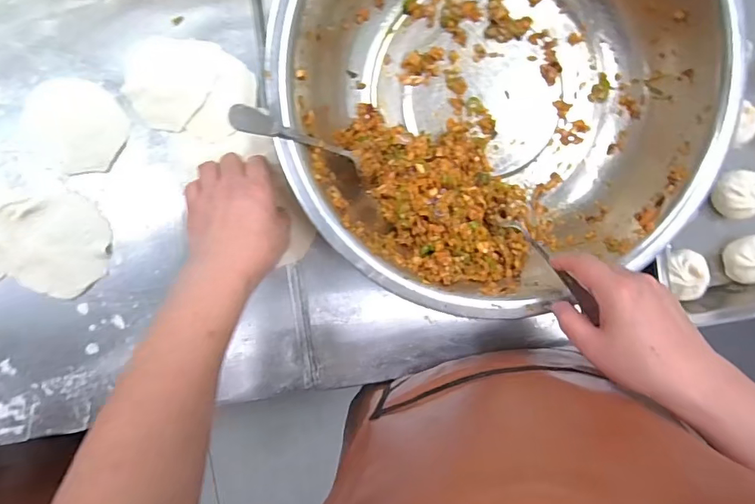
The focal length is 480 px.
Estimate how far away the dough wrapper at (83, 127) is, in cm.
46.2
